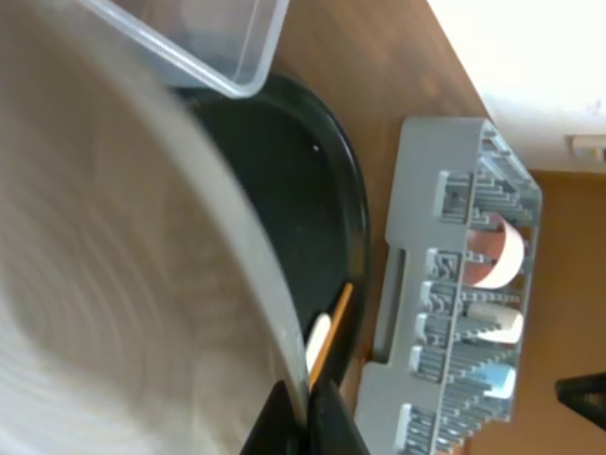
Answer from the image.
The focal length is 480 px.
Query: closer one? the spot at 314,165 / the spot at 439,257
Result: The spot at 314,165 is closer to the camera.
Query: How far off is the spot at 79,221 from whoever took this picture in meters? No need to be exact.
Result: Close to 0.12 m.
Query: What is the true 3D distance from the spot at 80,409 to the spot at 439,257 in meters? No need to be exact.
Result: The distance is about 0.49 m.
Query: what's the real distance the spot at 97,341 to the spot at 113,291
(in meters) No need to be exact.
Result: About 0.02 m.
